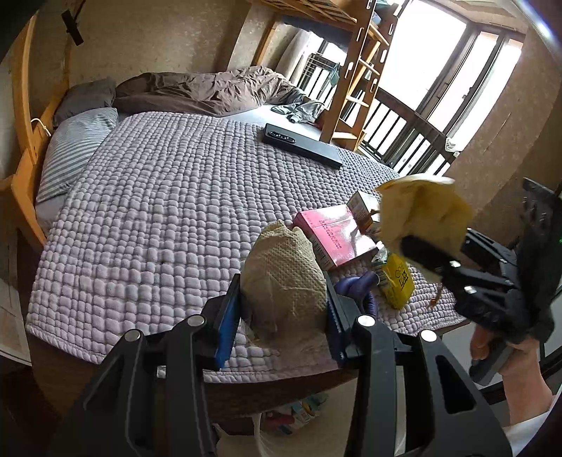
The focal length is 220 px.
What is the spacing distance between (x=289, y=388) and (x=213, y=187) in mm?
217

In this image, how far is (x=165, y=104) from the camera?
3.247 ft

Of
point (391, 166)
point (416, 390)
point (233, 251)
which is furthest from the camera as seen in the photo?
point (391, 166)

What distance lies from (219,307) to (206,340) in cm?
1.8

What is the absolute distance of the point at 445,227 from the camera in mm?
119

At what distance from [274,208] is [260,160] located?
0.316 feet

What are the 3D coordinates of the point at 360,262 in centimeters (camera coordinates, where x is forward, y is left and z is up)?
(24.5, -9.8, -4.1)

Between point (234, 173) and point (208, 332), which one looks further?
point (234, 173)

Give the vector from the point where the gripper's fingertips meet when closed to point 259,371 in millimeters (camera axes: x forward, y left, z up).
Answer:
(7, 14, -73)

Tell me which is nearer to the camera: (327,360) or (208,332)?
(208,332)

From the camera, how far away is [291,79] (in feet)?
6.512

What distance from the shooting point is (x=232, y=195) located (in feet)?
0.793

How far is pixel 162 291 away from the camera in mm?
148

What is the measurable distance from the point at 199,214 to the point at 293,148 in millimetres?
216

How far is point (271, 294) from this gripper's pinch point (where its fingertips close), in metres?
0.040

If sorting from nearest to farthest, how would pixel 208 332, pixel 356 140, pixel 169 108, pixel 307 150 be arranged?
pixel 208 332
pixel 307 150
pixel 169 108
pixel 356 140

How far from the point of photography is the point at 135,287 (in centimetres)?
14.0

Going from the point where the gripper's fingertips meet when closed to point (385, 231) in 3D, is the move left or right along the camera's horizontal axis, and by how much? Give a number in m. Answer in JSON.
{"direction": "right", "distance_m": 0.079}

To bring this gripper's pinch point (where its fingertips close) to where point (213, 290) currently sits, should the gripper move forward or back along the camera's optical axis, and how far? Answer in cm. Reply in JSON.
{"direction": "forward", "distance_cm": 3.6}

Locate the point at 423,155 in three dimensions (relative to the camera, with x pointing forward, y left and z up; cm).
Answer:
(140.6, -118.3, 59.9)

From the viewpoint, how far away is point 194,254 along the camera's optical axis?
0.590ft

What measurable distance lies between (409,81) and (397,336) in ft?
7.750

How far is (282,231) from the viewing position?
11.6cm

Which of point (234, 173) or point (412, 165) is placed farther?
point (412, 165)

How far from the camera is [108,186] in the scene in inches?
7.15

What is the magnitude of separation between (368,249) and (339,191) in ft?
0.416

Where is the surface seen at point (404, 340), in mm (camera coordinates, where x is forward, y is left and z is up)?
(66, -50, -44)
